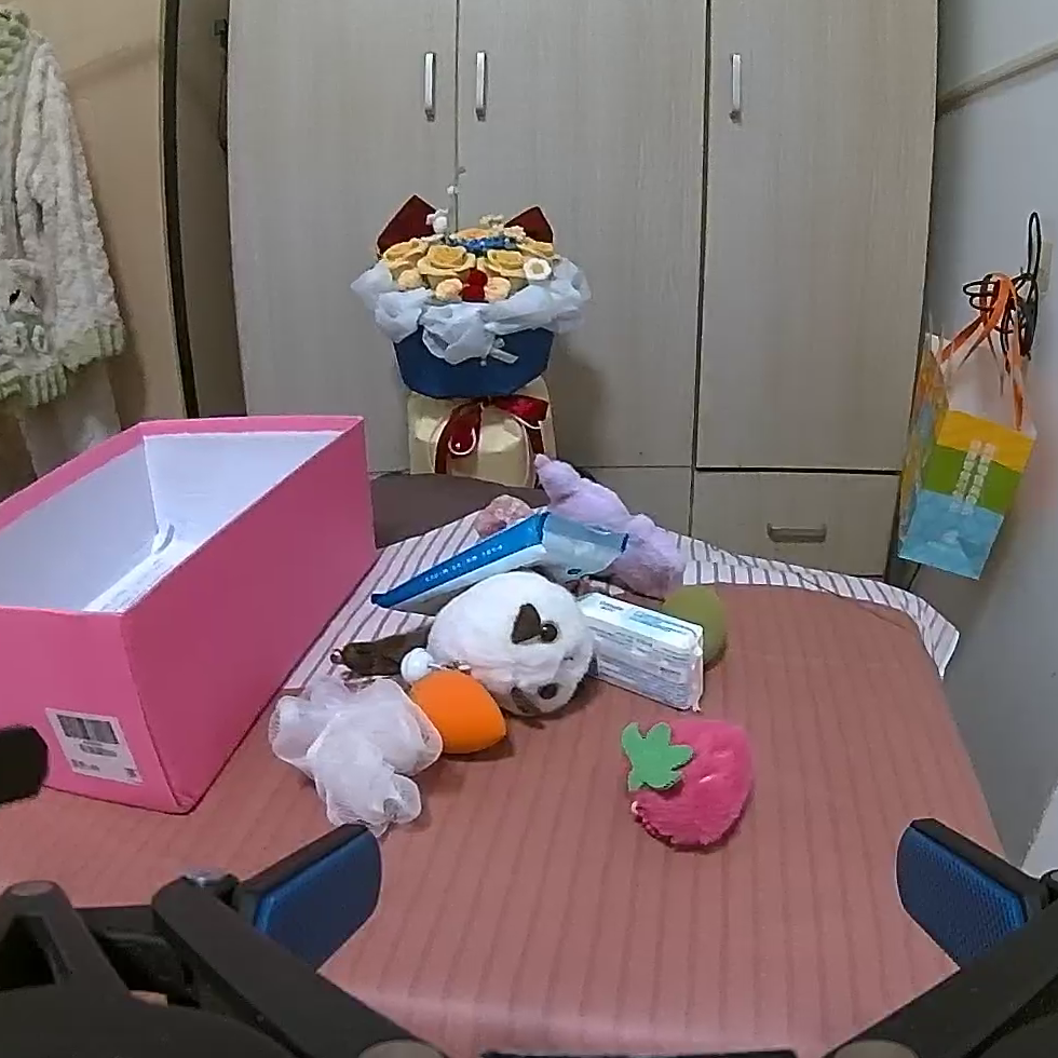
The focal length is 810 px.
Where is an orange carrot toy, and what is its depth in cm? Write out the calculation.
Location: (464, 713)
Opposite edges: (436, 670), (483, 750)
Span in pixels = sqrt((483 - 436)^2 + (750 - 670)^2) = 93 px
Real span ≈ 4.5 cm
Distance from the camera = focal length * real span / span in pixels = 810 * 4.5 / 93 = 39.2 cm
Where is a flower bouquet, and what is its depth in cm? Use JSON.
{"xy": [475, 319], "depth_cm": 82.3}
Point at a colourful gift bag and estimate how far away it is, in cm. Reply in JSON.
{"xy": [966, 480], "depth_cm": 79.8}
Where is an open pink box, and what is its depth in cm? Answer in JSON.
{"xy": [119, 632], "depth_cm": 27.9}
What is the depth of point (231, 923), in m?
0.07
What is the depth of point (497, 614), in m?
0.38
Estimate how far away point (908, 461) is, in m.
0.96
